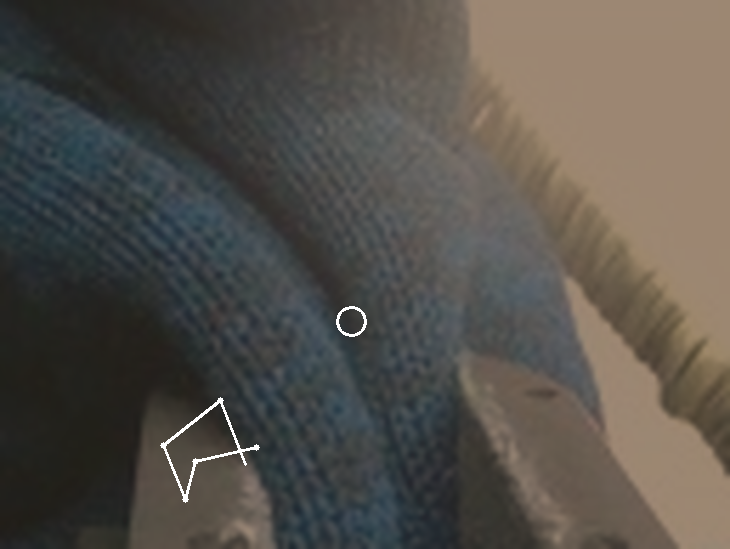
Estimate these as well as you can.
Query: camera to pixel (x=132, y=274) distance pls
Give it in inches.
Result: 3.6 inches
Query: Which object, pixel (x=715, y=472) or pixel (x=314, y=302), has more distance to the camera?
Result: pixel (x=715, y=472)
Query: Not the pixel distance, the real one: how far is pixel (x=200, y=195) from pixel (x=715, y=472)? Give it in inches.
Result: 9.8 inches
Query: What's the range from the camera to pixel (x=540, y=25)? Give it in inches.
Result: 16.2 inches
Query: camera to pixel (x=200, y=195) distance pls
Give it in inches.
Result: 3.7 inches
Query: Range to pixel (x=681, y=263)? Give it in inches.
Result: 14.2 inches
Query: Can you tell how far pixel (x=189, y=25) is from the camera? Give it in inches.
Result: 4.1 inches
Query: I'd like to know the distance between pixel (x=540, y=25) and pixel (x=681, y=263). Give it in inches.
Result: 3.9 inches
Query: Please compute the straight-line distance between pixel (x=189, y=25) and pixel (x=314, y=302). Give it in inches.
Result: 1.0 inches
